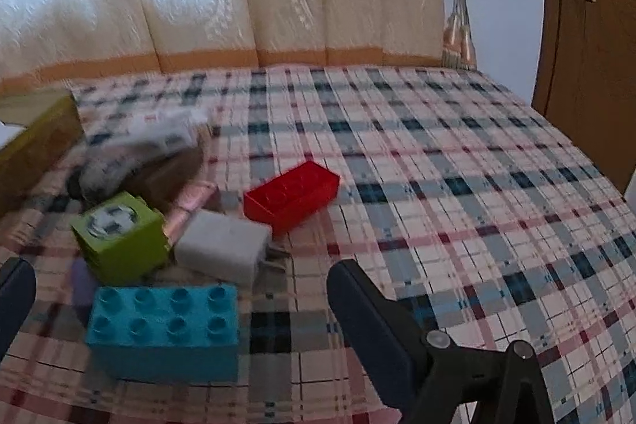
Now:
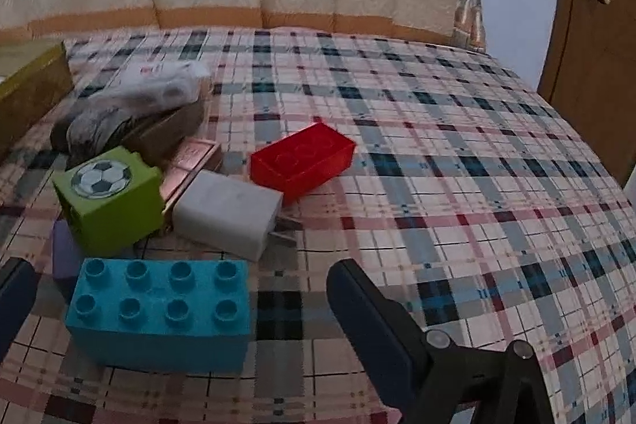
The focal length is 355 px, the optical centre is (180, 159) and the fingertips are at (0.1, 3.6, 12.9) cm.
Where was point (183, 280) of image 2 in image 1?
[182, 302]
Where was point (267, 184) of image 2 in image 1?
[259, 220]
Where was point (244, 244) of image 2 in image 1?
[238, 272]
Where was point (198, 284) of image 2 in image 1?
[194, 305]
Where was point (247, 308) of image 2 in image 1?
[236, 324]
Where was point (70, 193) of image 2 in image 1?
[85, 234]
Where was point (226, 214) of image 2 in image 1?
[222, 247]
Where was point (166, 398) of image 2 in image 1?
[172, 405]
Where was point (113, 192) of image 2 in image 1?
[122, 232]
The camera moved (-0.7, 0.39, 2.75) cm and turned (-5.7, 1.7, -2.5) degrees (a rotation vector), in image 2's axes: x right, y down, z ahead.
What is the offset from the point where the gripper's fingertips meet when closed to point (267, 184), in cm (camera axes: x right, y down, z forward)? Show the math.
In image 1: (259, 220)
Lens distortion: small
With the camera's turn undone = (259, 220) rotated by (5.7, -1.7, 2.5) degrees = (245, 187)
Disparity in x = 245 - 267 = -22 px
Pixels from centre = 245 - 180 = 65 px
Depth = (focal length × move right - pixels from centre × move ahead) / disparity = (355 × (-0.7) - 65 × 2.75) / (-22) = (-248.5 - 178.75) / (-22) = -427.25 / (-22) = 19.4 cm
Right of the camera = (x - centre x) × depth / focal length = (267 - 180) × 19.4 / 355 = 4.8 cm
Down from the camera = (y - centre y) × depth / focal length = (184 - 159) × 19.4 / 355 = 1.4 cm
From the fingertips = (right, down, depth) - fingertips = (4.8, 1.4, 19.4) - (0.1, 3.6, 12.9) = (4.7, -2.2, 6.5) cm
Would closing now pinch that exact spot? no
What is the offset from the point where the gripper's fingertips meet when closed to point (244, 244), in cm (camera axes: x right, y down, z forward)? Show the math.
In image 1: (238, 272)
Lens distortion: small
With the camera's turn undone = (238, 272) rotated by (5.7, -1.7, 2.5) degrees = (222, 236)
Disparity in x = 222 - 244 = -22 px
Pixels from centre = 222 - 180 = 42 px
Depth = (focal length × move right - pixels from centre × move ahead) / disparity = (355 × (-0.7) - 42 × 2.75) / (-22) = (-248.5 - 115.5) / (-22) = -364 / (-22) = 16.5 cm
Right of the camera ≈ 3.1 cm
Down from the camera ≈ 4.1 cm
From the fingertips = (right, down, depth) - fingertips = (3.1, 4.1, 16.5) - (0.1, 3.6, 12.9) = (3.0, 0.5, 3.6) cm
Would closing now pinch that exact spot? no
